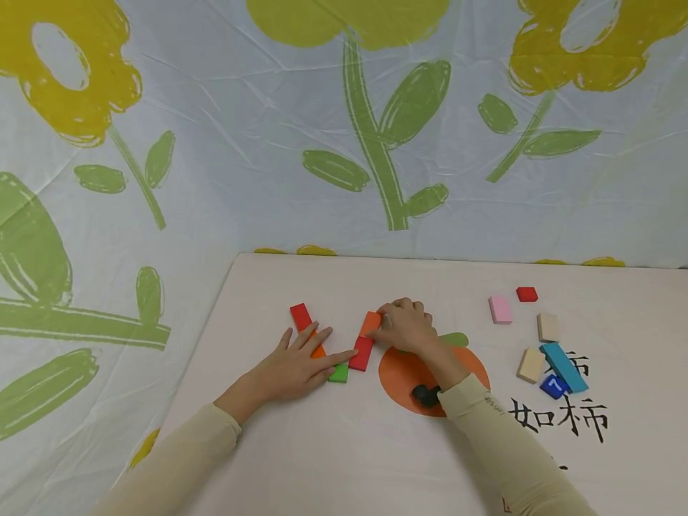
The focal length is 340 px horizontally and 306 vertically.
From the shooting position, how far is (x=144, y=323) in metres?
0.494

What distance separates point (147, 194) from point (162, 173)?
52 millimetres

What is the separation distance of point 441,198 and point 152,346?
1.732 ft

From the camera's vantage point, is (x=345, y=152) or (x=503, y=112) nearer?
(x=503, y=112)

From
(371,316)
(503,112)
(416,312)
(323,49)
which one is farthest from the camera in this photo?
(371,316)

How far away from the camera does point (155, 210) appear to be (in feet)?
1.650

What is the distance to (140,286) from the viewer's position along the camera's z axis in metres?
0.481

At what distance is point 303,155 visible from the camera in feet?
1.744

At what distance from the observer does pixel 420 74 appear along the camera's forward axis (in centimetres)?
41.9

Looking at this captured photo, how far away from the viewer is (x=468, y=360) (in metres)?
0.572

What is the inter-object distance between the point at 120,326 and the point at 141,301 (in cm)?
5.0

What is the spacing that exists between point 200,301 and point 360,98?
18.78 inches

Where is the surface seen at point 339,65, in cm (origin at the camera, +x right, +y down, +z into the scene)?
(-0.5, -26.6, 41.8)

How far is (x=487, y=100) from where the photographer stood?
1.423ft

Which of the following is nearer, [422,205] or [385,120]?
[385,120]

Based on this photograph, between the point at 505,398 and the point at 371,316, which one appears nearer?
the point at 505,398

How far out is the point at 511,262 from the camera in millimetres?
714

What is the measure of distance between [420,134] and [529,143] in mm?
161

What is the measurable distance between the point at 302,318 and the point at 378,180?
0.317 metres

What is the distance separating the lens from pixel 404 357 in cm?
58.9

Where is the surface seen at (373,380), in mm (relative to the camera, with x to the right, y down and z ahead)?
(50, 231, 570)

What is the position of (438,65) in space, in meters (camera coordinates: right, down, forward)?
(0.115, -0.261, 0.404)

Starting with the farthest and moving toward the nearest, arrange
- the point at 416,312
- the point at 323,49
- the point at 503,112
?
the point at 416,312 > the point at 503,112 > the point at 323,49
